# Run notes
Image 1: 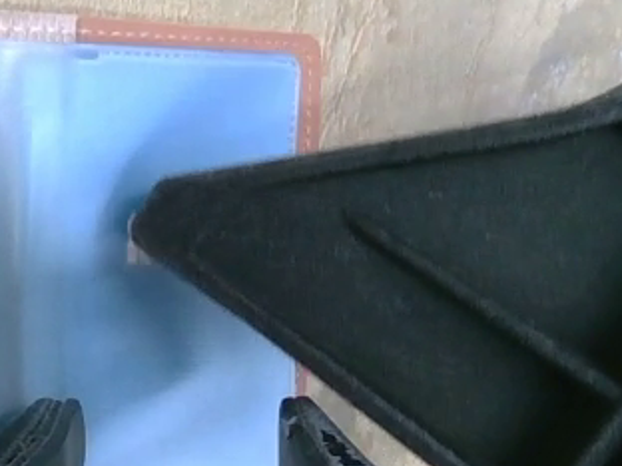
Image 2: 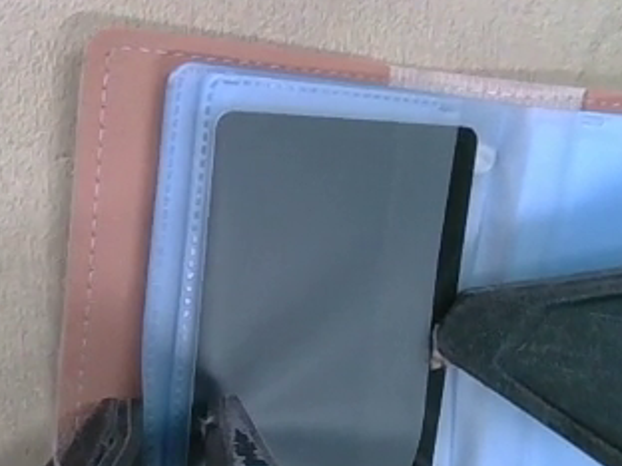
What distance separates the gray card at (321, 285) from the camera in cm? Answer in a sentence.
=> It's roughly 15.8 cm from the lens.
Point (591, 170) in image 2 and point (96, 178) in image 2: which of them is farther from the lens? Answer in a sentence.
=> I'd go with point (591, 170) in image 2.
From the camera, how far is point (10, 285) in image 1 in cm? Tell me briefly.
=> About 13.7 cm from the camera.
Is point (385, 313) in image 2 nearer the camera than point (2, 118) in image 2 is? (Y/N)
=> N
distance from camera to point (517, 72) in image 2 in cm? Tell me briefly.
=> Approximately 18.1 cm.
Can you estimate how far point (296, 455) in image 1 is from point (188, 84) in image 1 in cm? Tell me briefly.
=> Estimated: 7.3 cm.
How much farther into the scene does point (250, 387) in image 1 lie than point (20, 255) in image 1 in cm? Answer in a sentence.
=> My estimate is 4.4 cm.
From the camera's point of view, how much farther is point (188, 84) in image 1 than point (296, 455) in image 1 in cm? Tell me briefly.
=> About 3.8 cm further away.
